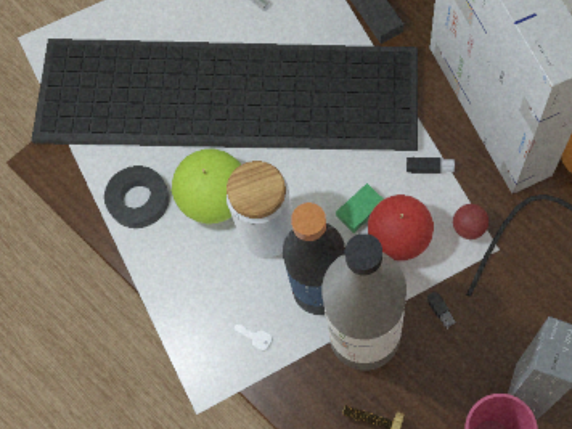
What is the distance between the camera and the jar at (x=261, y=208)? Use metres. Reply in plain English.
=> Depth: 0.998 m.
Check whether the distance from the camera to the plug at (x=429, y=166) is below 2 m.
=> yes
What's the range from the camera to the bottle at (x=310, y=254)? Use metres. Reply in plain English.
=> Looks like 0.941 m.
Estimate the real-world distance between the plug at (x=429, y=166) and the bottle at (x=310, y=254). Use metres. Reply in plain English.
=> That's roughly 0.255 m.
